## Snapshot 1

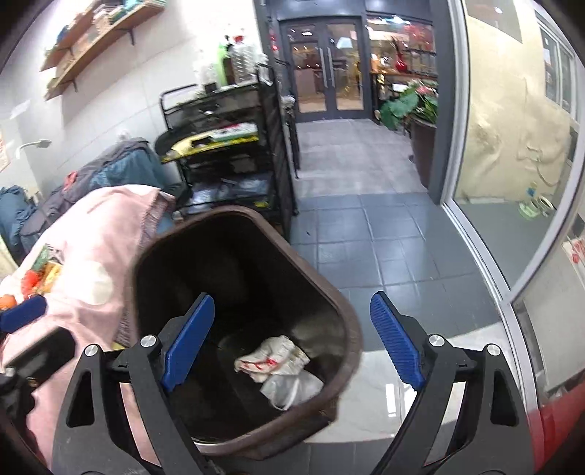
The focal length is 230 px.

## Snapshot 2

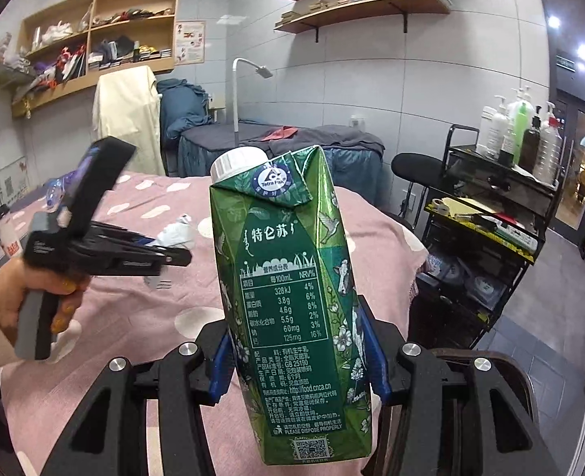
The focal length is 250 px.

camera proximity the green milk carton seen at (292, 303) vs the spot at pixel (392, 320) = The green milk carton seen at (292, 303).
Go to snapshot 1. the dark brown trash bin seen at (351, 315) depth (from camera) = 0.181 metres.
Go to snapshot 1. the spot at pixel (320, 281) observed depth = 0.213 metres.
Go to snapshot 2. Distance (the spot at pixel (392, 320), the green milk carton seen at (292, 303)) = 0.210 metres.
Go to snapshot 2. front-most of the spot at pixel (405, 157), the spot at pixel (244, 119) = The spot at pixel (405, 157).
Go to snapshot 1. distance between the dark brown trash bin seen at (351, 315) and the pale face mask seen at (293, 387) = 0.256 metres.
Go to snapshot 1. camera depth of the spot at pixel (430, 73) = 2.645 metres.
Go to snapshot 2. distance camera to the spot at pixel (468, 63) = 0.691 metres.
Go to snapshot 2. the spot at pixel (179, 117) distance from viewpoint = 2.001 metres.
